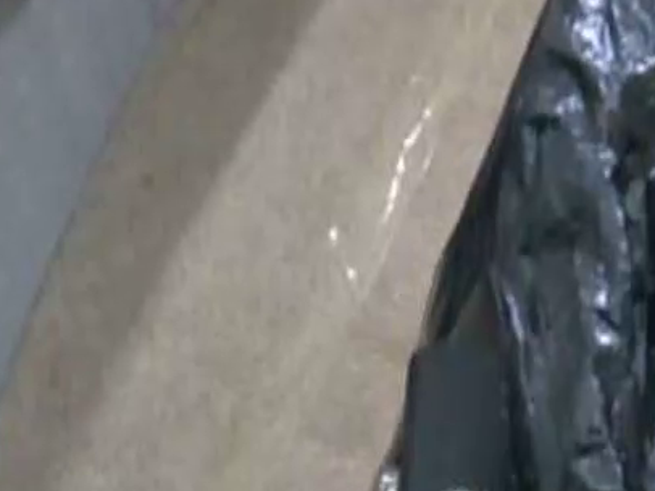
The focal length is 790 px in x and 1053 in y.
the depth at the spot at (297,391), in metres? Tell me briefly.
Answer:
The depth of the spot at (297,391) is 0.525 m.
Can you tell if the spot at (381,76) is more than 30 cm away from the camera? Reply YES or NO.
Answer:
YES
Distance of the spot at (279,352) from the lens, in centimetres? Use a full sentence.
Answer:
Seen from the camera, the spot at (279,352) lies at a depth of 53.9 cm.
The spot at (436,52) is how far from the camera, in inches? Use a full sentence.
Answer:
The camera sees the spot at (436,52) at a depth of 25.9 in.
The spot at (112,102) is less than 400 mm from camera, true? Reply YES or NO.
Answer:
NO
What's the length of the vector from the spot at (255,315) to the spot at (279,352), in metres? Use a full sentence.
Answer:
As the crow flies, the spot at (255,315) to the spot at (279,352) is 0.028 m.
